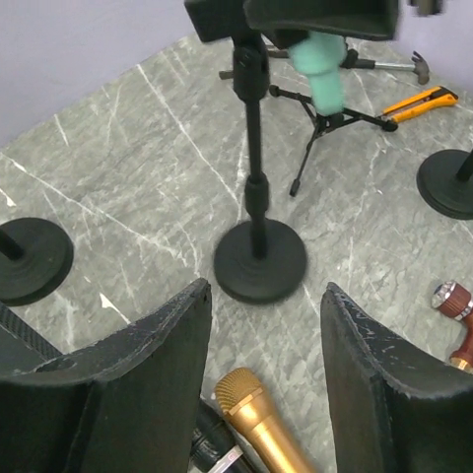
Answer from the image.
the black microphone located at column 207, row 440 left-right relation to gripper - Left.
depth reading for the black microphone located at column 207, row 440 - 37.7 cm.
TCP to the gold microphone located at column 245, row 403 along tool axis - 4.8 cm.
the gold microphone located at column 245, row 403 L-R distance from jaws - Left 2.9 cm.
